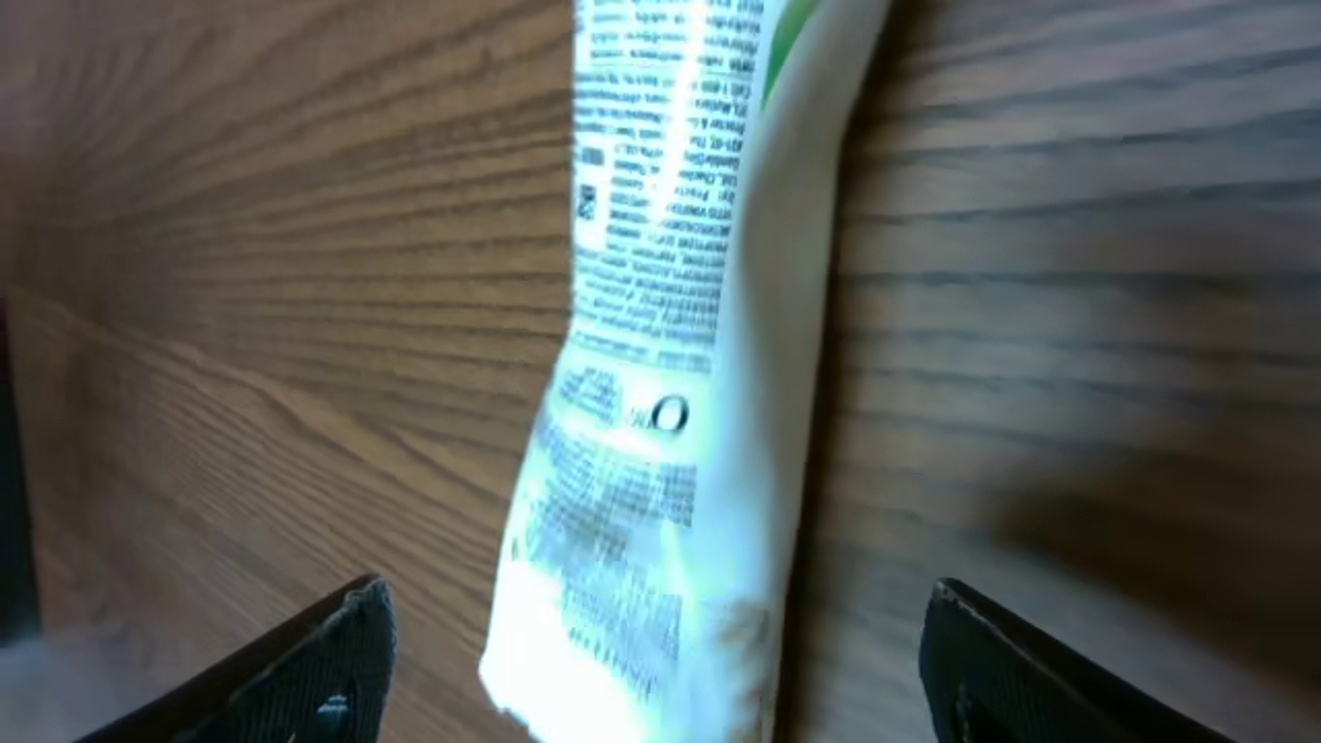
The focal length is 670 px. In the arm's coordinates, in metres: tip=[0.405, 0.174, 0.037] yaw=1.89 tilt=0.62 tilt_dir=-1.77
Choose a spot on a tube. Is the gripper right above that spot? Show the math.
Tube: at (675, 535)
Spot straight below the gripper: (716, 565)
Error right in the picture ≈ -0.007 m
Error up in the picture ≈ 0.004 m
Picture right, in the arm's axes = (cos(yaw), sin(yaw)) = (cos(1.89), sin(1.89)) = (-0.314, 0.949)
Picture up, in the arm's axes = (-sin(yaw), cos(yaw)) = (-0.949, -0.314)
Move = error right × picture right + error up × picture up = -0.007 × (-0.314, 0.949) + 0.004 × (-0.949, -0.314) = (-0.002, -0.008) m
Goal = tip + move = (0.405, 0.174) + (-0.002, -0.008) = (0.403, 0.166) m
Length of the move = √((-0.002)² + (-0.008)²) = 0.008 m
Lined up (within 0.02 m)? 0.008 < 0.02, so yes
